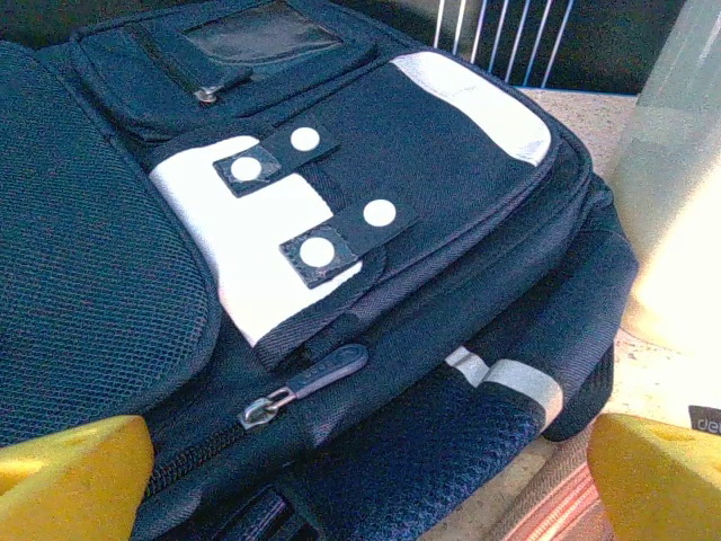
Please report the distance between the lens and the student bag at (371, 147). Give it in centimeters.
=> 21.8
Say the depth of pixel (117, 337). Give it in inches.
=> 5.8
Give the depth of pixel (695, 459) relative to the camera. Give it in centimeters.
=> 6.9
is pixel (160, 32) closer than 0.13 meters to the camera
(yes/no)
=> No.
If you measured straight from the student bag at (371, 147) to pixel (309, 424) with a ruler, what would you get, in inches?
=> 5.3
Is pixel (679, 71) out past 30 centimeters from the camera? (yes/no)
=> No.
